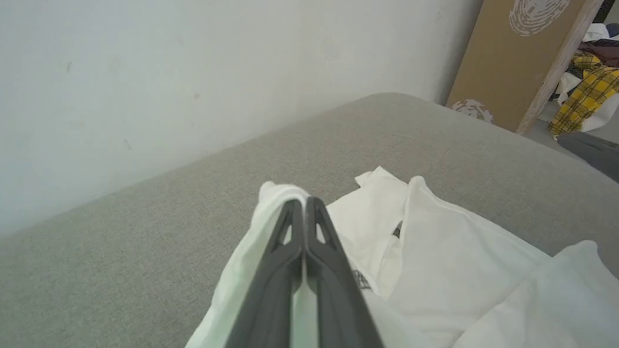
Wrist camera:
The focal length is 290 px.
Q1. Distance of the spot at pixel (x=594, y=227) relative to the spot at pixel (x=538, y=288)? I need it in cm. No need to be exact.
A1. Roughly 16cm in a straight line.

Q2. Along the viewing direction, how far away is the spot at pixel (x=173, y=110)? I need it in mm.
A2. It's 463mm away.

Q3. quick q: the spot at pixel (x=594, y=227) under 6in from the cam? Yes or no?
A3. No.

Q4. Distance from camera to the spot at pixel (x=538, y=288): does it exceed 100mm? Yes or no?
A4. Yes.

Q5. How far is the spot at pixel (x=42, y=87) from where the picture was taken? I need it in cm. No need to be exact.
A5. Roughly 35cm from the viewpoint.

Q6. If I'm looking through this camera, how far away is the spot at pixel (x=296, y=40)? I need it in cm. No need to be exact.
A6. Maybe 52cm.

